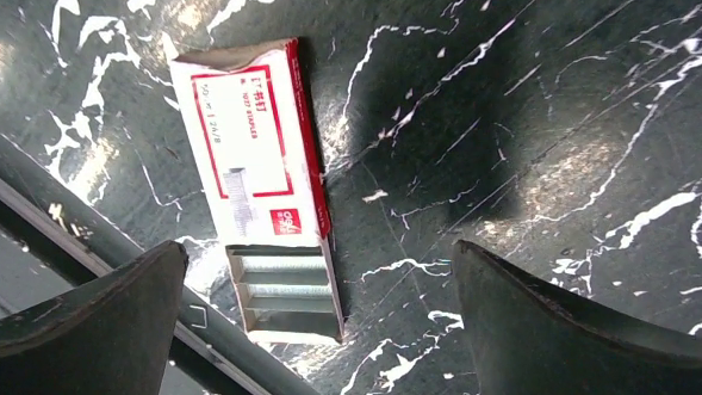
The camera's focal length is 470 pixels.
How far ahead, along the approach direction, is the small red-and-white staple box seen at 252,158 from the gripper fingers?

2.6 cm

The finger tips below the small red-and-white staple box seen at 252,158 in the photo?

yes

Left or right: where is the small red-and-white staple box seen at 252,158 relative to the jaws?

left

